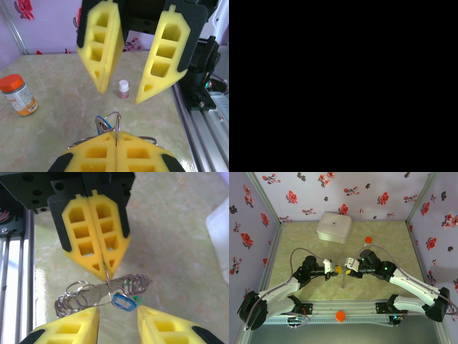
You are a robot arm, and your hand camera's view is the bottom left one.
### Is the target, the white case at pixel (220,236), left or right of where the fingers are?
Right, I think.

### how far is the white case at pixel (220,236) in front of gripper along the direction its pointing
I'd say 12.0 in.

